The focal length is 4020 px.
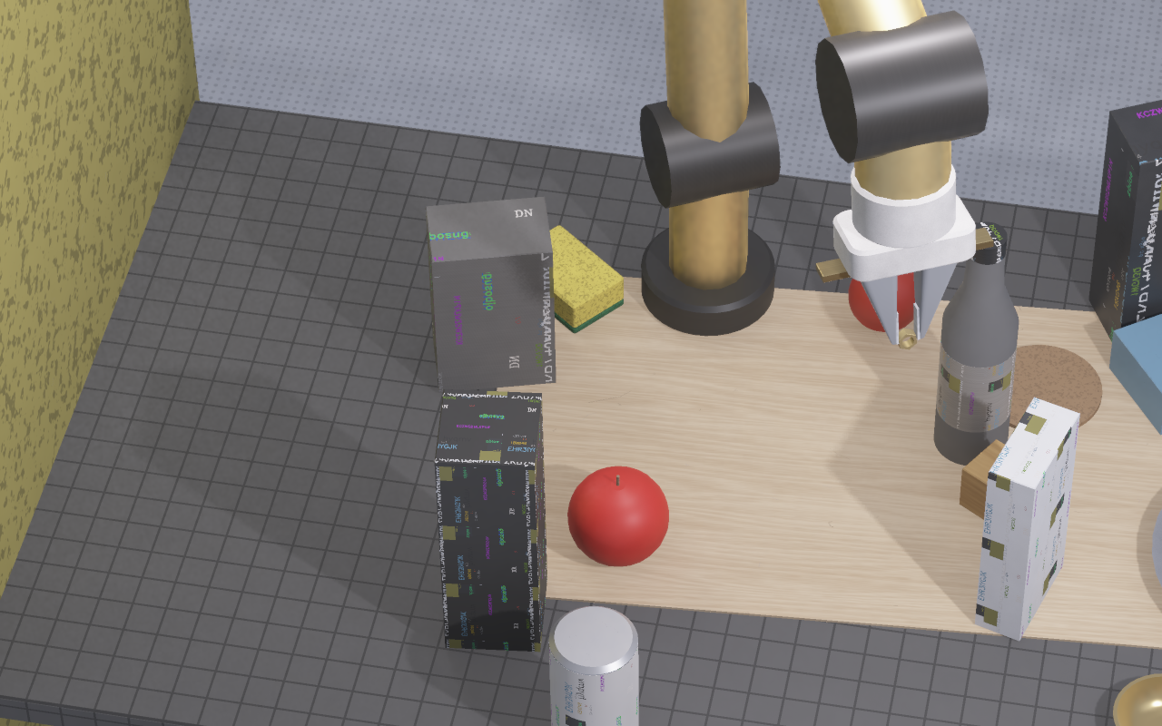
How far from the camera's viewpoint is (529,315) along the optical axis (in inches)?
127.92

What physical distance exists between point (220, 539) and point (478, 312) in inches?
10.89

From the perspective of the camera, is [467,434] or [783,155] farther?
[783,155]

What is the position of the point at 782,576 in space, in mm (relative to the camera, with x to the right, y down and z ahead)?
(158, 168, 3162)

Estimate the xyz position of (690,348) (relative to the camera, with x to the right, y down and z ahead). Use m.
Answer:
(0.091, -0.012, 3.336)

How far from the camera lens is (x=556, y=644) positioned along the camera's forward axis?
2.961 m

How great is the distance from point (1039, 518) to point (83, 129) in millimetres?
824

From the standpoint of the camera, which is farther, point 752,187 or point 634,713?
point 752,187

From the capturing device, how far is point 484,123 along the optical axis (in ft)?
15.615

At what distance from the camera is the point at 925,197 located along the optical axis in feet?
8.896

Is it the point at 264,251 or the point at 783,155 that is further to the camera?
the point at 783,155

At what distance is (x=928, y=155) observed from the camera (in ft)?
8.836

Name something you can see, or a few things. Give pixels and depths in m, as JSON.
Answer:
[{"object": "sponge", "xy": [582, 282], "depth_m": 3.344}, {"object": "box", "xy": [1026, 518], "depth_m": 3.012}]

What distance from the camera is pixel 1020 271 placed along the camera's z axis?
133.69 inches

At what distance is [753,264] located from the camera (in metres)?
3.353

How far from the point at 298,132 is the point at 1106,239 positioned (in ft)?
2.380

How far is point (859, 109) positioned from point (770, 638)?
2.004ft

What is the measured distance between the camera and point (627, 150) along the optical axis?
15.501 feet
